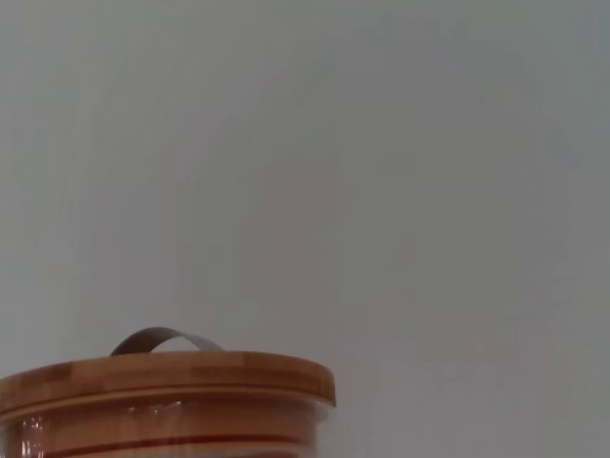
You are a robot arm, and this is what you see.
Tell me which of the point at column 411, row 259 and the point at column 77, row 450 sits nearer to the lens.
point at column 77, row 450
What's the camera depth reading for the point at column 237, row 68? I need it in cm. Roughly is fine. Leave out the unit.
45
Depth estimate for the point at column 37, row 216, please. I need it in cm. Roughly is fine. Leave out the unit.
46
